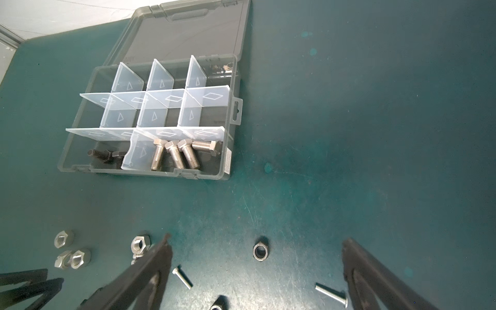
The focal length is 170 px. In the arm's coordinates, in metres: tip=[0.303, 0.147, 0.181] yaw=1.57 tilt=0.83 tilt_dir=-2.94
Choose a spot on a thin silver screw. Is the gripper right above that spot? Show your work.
Thin silver screw: at (185, 143)
Spot straight below the gripper: (278, 227)
Offset right in the picture ≈ -0.148 m
Offset up in the picture ≈ 0.123 m
Picture right, in the arm's axes = (cos(yaw), sin(yaw)) = (cos(1.57), sin(1.57)) = (0.001, 1.000)
Picture up, in the arm's axes = (-sin(yaw), cos(yaw)) = (-1.000, 0.001)
Move = offset right × picture right + offset up × picture up = -0.148 × (0.001, 1.000) + 0.123 × (-1.000, 0.001) = (-0.123, -0.148) m
New position = tip + move = (0.303, 0.147) + (-0.123, -0.148) = (0.180, -0.001) m
Distance to move = √((-0.123)² + (-0.148)²) = 0.192 m
Lined up (within 0.02 m)? 0.192 ≥ 0.02, so no
